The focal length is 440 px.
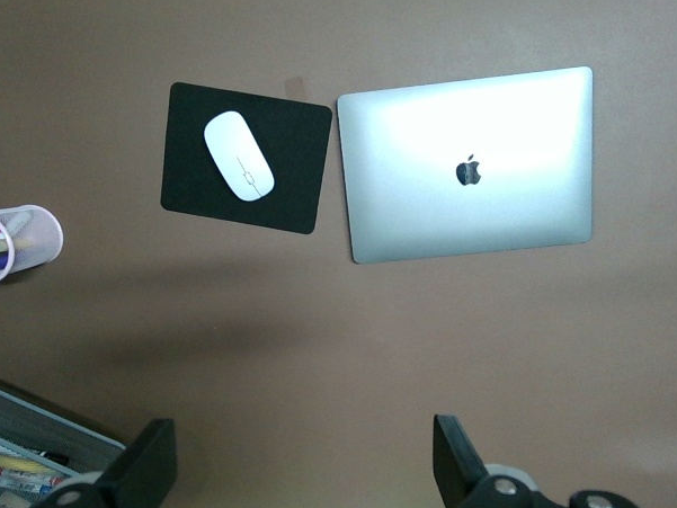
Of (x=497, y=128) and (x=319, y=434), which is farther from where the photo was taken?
(x=319, y=434)

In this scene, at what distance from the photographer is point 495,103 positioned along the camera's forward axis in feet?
1.726

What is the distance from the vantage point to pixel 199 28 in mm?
532

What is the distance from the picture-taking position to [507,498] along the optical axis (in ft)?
0.324

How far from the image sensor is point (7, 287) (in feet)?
1.992

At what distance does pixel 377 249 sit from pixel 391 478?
342mm

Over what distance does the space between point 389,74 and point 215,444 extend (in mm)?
565

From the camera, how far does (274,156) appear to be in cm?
55.5

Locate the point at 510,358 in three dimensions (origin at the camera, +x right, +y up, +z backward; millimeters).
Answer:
(234, -142, -590)

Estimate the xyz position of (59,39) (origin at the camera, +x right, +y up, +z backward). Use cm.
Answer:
(-34.9, 26.7, -54.2)

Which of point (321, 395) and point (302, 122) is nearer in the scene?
point (302, 122)

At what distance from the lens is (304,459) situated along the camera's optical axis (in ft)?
2.079

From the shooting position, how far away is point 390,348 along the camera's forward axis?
1.955 feet

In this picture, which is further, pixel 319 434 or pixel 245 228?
pixel 319 434

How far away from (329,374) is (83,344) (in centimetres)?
35.5

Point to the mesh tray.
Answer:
[16,420]

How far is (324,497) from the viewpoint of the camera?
2.112ft

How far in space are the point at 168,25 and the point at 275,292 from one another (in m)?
0.358
